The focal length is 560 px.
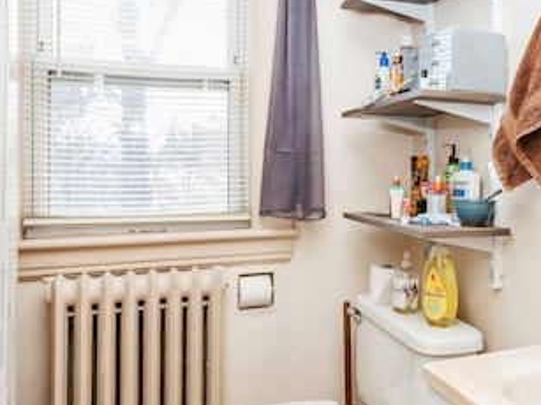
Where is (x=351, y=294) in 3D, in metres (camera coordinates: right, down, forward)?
(0.31, 0.35, 2.09)

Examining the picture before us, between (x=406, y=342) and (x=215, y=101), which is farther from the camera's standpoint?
(x=215, y=101)

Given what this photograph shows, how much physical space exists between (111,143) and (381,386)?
3.88 ft

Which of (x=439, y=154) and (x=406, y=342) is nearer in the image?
(x=406, y=342)

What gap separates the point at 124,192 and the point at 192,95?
405 millimetres

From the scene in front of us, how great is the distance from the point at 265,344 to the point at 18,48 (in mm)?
1259

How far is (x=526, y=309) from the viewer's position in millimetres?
1369

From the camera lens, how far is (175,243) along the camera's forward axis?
1968 mm

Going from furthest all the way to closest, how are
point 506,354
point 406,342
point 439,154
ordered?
point 439,154 → point 406,342 → point 506,354

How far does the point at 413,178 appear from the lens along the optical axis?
1.97 m

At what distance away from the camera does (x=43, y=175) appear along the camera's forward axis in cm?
196

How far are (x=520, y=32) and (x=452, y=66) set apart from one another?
205 millimetres

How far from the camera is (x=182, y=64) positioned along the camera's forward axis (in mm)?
2020

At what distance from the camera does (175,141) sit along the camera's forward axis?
2028 mm

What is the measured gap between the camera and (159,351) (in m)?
1.95

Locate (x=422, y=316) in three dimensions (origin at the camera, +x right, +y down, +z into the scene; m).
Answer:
(0.47, 0.35, 1.67)

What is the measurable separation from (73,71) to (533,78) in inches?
57.9

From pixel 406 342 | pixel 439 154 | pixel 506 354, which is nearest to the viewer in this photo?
pixel 506 354

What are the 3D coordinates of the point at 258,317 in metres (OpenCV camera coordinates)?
(-0.03, 0.41, 2.06)

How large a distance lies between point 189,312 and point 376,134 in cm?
91

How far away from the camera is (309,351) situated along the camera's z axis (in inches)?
82.6

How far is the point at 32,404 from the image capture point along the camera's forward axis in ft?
6.49
